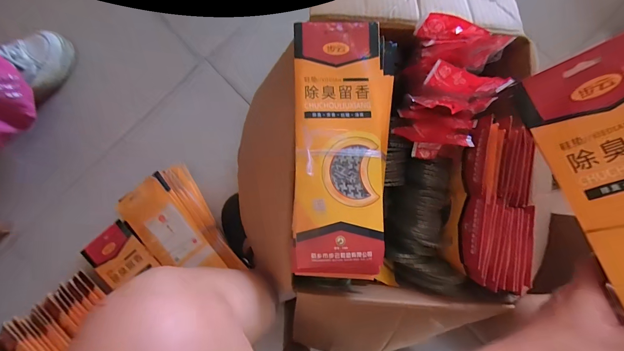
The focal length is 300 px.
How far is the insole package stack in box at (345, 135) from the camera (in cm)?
37.4
